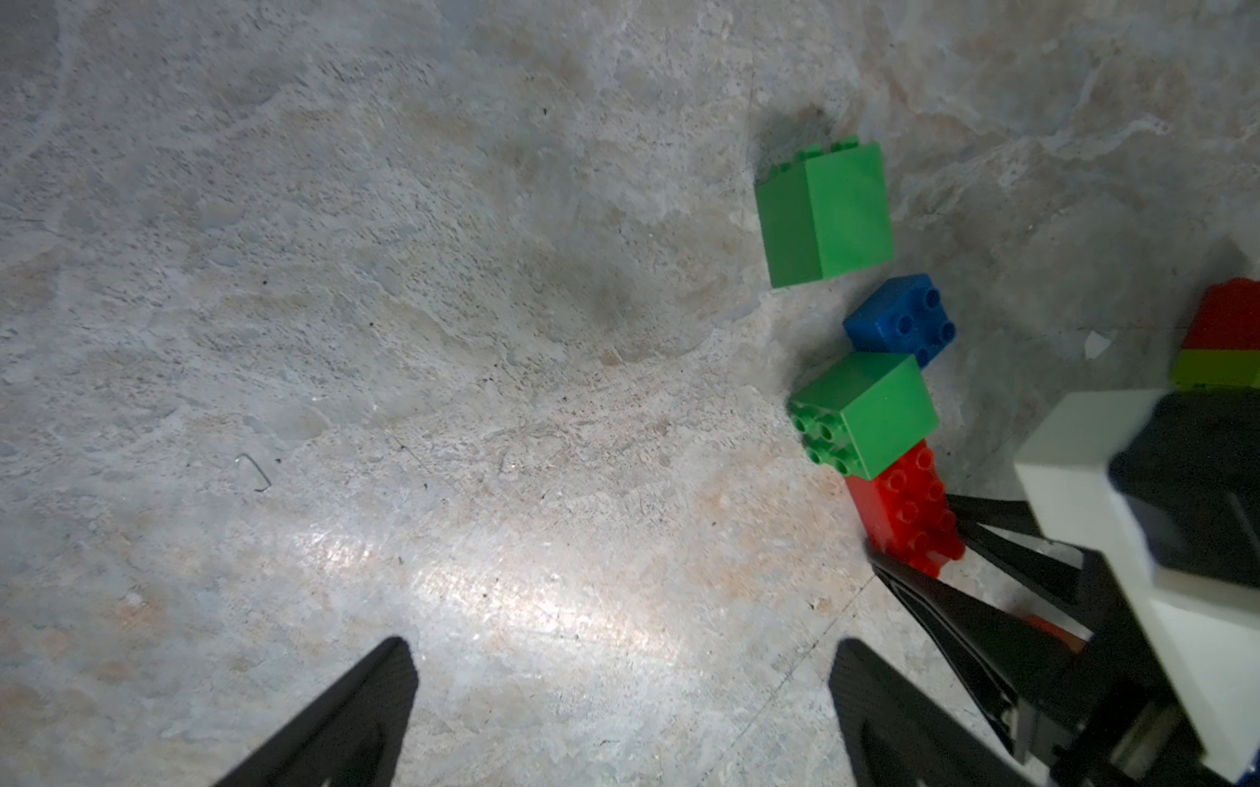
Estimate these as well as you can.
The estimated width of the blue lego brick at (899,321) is 3.5 cm.
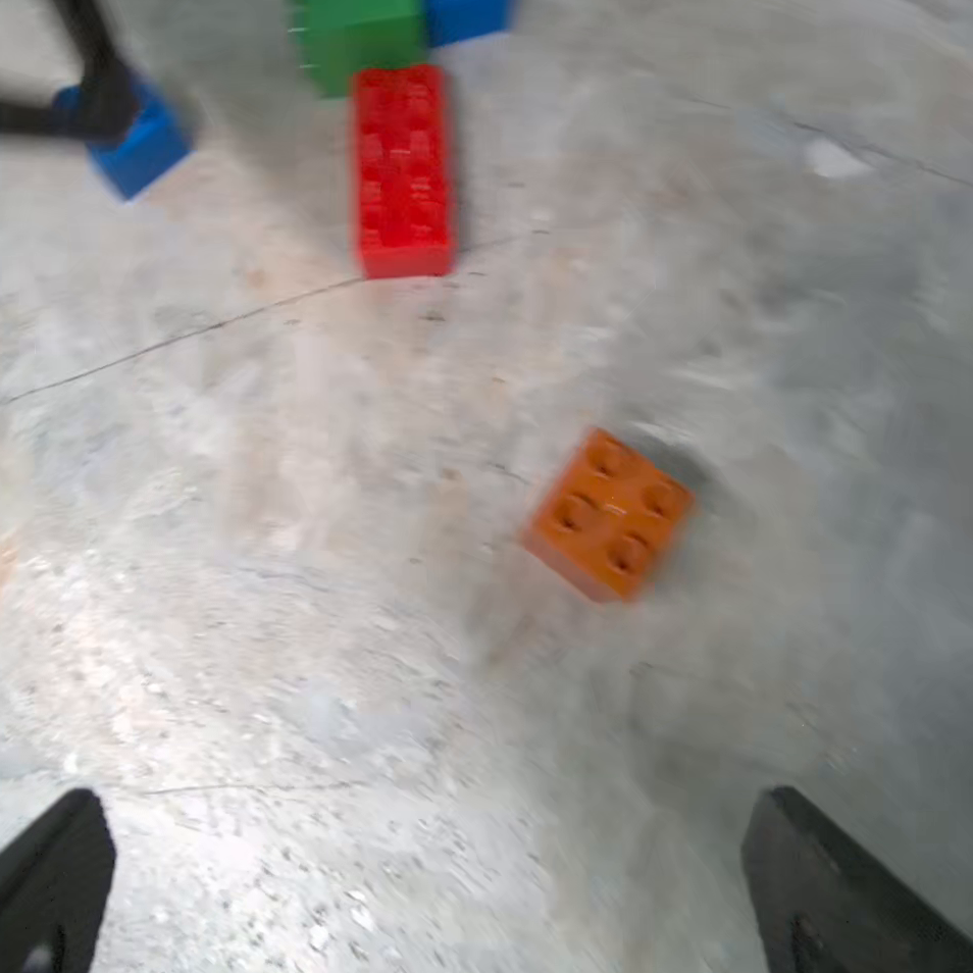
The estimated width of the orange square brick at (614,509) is 3.1 cm.
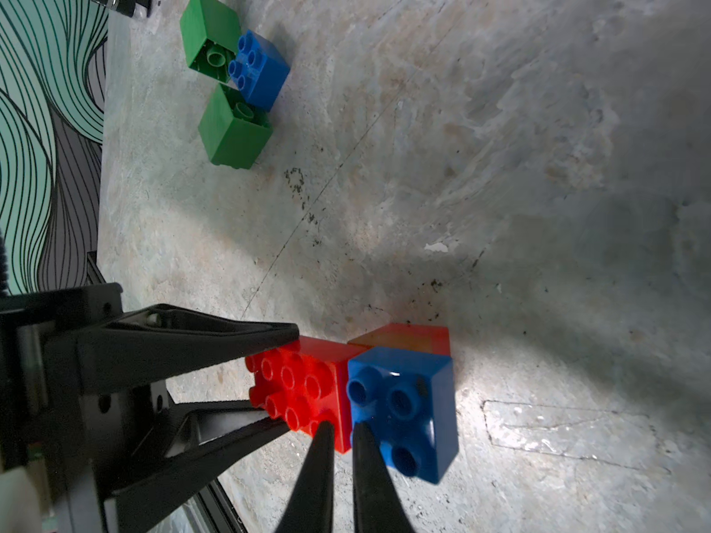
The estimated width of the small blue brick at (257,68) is 3.8 cm.
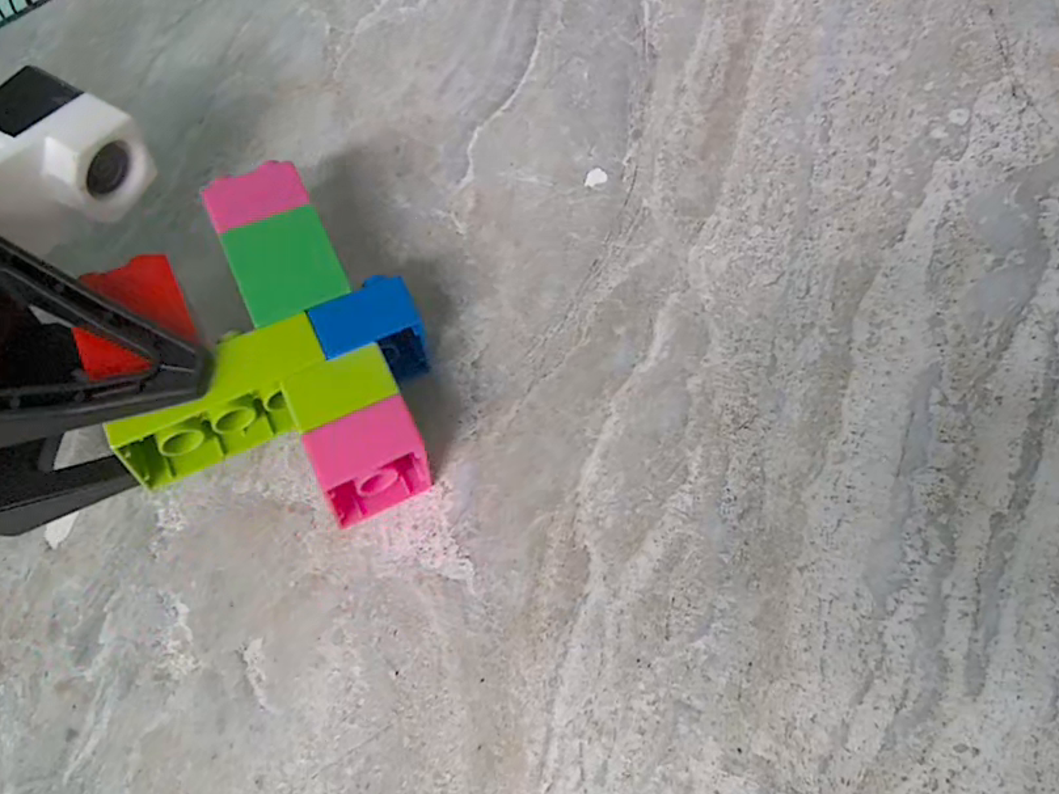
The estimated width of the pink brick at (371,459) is 3.2 cm.
